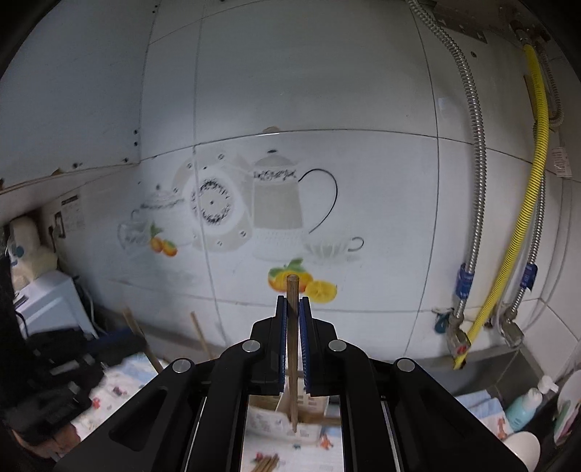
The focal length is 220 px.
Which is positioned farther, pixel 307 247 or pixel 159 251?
pixel 159 251

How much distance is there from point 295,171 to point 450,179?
0.204m

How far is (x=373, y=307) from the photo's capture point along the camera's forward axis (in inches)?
11.93

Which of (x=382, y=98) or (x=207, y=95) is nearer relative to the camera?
(x=382, y=98)

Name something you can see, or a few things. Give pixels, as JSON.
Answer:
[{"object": "cream utensil holder", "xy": [291, 410]}, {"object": "soap bottle", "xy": [523, 403]}, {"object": "white appliance", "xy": [47, 301]}]

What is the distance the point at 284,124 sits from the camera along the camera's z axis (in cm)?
24.6

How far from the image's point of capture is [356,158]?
244 mm

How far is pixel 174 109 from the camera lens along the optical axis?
10.31 inches

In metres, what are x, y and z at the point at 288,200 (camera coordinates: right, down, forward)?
(-0.002, -0.059, 0.278)

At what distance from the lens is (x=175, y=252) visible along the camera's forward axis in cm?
34.2

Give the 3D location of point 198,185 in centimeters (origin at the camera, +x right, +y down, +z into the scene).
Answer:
(-13.1, -8.8, 29.4)

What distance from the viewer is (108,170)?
0.843 ft

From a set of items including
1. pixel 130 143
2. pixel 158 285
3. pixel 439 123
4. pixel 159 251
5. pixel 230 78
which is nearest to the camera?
pixel 439 123

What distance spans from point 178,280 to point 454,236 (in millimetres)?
445

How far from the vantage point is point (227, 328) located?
37.4cm

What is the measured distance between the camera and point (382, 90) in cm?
20.7

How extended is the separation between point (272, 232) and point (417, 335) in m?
0.284

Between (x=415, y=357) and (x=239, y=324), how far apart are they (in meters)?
0.321
